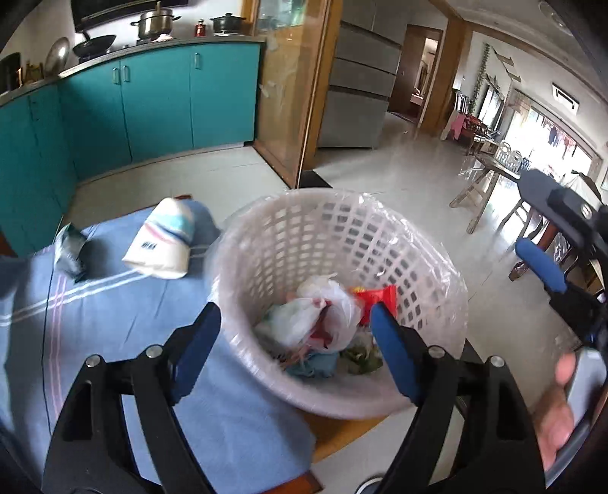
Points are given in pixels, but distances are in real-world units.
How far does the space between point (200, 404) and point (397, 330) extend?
0.563 feet

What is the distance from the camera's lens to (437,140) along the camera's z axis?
2.936m

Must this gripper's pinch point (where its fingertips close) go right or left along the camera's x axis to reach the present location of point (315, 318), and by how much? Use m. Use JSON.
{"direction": "right", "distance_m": 0.029}

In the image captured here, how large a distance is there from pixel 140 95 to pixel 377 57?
5.075 ft

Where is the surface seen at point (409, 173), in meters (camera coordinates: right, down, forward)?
(0.921, -0.578, 1.652)

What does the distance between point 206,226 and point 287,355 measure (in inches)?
8.46

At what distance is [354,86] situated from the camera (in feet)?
4.242

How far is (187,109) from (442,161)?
2.508 m

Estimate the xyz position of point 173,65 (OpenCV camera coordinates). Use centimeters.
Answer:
(-67.1, -99.4, 87.2)

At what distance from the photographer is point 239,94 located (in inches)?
47.53

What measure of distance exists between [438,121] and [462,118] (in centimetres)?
45.5

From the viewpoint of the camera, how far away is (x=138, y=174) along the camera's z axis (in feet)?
3.735

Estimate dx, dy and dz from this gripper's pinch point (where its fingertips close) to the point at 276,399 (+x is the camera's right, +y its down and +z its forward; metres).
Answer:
(-0.015, 0.099, 0.039)

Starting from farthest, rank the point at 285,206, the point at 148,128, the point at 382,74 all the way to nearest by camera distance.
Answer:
the point at 382,74
the point at 148,128
the point at 285,206

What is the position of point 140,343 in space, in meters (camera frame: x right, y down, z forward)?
(-0.153, 0.098, 0.180)

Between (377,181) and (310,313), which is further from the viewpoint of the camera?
(377,181)

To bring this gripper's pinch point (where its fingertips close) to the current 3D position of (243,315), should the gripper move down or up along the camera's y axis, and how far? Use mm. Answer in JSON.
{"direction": "down", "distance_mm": 22}

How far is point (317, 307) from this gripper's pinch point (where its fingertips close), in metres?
0.193

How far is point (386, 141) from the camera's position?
2.138 m

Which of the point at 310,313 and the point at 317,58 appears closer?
the point at 310,313

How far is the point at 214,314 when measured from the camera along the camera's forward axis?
0.101 metres

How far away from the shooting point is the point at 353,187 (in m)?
1.318

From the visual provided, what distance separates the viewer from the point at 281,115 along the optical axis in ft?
3.626

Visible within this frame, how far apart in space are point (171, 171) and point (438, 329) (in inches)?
55.75

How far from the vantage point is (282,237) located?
32.6 cm

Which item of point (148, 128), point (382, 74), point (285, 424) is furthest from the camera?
point (382, 74)

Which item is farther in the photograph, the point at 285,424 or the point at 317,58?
the point at 317,58
